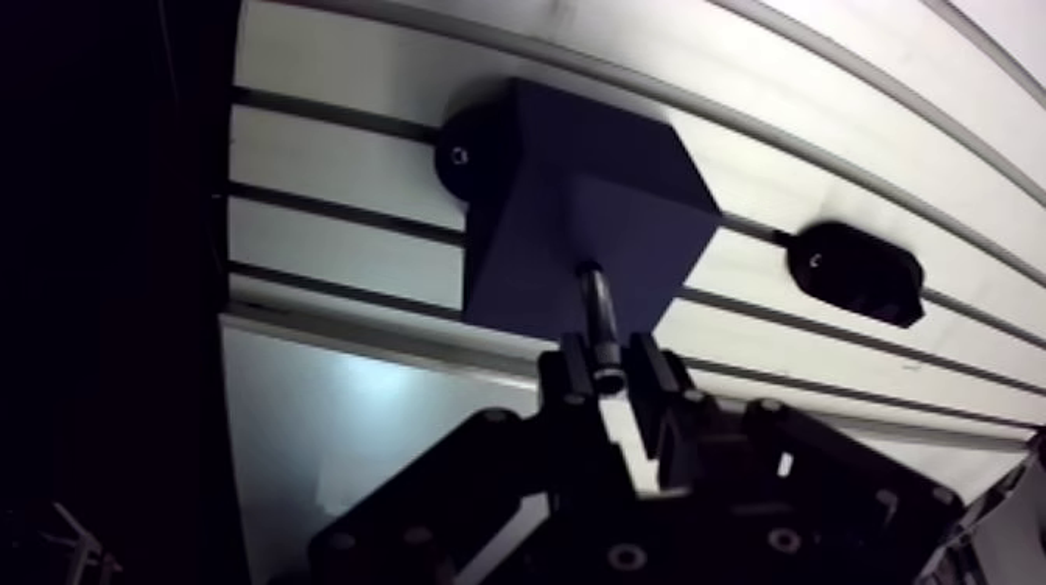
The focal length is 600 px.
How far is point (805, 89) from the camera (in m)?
0.231
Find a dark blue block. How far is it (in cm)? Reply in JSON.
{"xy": [579, 218], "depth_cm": 19.7}
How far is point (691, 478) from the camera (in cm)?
11.3
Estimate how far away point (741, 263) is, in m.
0.300
